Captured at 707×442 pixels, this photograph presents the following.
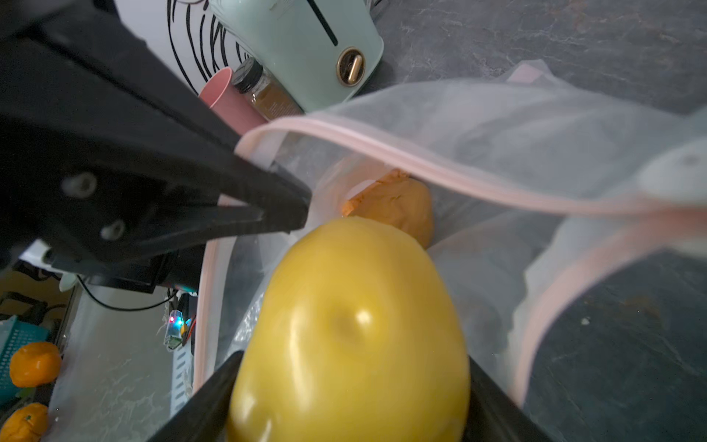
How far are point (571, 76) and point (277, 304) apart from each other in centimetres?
28.6

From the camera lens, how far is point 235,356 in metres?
0.087

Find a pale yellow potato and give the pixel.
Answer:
[352, 337]

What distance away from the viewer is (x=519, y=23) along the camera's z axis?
0.836 ft

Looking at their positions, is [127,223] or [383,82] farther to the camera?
[383,82]

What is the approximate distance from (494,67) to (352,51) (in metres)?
0.152

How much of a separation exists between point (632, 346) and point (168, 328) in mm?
451

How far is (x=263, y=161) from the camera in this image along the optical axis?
8.3 centimetres

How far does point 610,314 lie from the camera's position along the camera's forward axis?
148 mm

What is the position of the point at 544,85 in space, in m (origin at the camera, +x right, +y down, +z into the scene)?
(0.171, -0.108, 0.213)

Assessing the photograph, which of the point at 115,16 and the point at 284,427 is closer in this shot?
the point at 284,427

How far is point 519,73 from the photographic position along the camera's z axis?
9.17 inches

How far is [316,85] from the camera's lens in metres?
0.299

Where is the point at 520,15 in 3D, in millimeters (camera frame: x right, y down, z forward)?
(182, -199, 257)

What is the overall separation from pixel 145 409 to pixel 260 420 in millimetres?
397

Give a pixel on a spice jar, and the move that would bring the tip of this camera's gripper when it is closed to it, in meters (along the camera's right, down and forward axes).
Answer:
(263, 87), offset (-0.106, -0.206, 0.218)

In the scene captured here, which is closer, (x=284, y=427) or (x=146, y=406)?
(x=284, y=427)

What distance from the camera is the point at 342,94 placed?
31.0 centimetres

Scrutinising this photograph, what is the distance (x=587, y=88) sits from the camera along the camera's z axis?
0.199 metres
